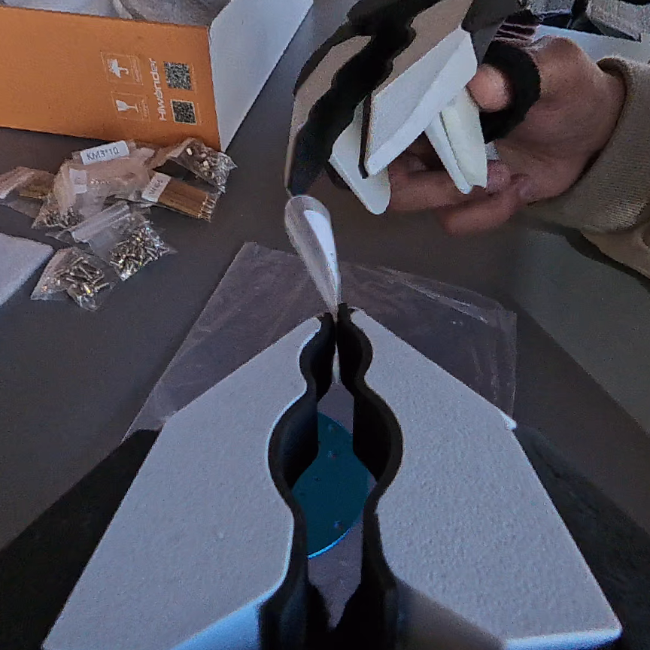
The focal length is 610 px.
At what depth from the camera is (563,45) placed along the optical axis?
0.939 feet

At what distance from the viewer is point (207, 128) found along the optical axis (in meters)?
0.442

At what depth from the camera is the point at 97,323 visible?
33.5cm

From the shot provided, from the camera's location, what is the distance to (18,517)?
25.2 centimetres

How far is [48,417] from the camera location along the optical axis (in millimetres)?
289

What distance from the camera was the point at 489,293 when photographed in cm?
36.4
